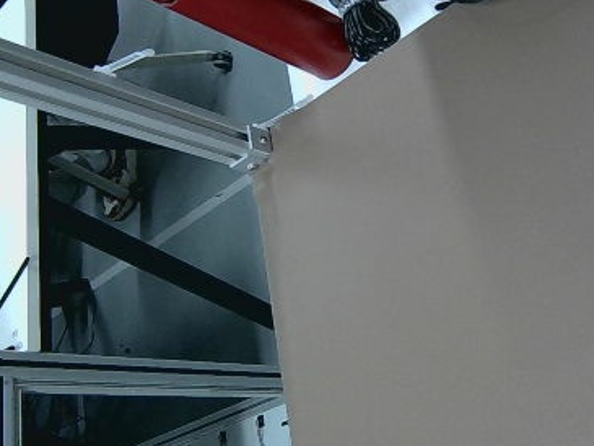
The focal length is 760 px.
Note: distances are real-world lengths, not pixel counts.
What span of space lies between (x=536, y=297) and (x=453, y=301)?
7.3 cm

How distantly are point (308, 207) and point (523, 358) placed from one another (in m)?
0.268

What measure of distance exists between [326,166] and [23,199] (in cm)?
79.8

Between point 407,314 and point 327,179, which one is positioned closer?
point 407,314

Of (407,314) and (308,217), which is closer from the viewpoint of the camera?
(407,314)

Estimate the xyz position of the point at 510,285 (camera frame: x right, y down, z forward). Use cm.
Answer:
(14.8, 4.4, 51.4)

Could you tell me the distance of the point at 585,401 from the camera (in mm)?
454

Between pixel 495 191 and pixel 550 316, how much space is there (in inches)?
4.04

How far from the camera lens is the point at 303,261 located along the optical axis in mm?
689

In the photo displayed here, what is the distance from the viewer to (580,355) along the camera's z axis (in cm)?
46.2

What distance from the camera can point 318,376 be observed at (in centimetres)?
64.9

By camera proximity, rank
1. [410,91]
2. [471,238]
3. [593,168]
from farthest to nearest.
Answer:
[410,91]
[471,238]
[593,168]

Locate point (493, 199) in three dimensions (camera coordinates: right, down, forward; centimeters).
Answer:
(14.2, -1.7, 53.8)

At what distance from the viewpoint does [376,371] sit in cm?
60.1

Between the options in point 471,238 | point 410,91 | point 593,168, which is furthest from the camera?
point 410,91

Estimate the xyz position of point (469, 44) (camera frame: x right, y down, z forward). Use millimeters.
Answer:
(135, -140, 581)

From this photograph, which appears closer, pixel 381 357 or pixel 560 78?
pixel 560 78

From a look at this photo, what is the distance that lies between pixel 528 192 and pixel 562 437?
6.46 inches

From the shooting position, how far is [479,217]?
21.48 inches

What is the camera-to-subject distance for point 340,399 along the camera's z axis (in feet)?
2.053

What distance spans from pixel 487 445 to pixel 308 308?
0.710ft

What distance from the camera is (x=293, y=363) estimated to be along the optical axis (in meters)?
0.673

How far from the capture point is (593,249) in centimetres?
46.7
